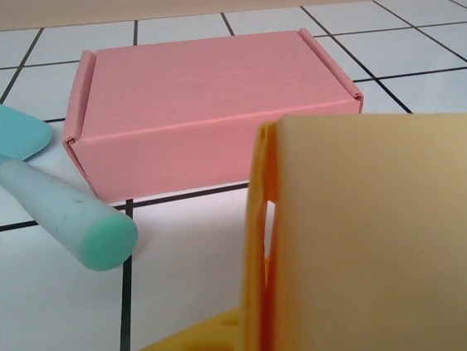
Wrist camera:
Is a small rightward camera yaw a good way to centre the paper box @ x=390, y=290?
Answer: yes
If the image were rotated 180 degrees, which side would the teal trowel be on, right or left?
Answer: right
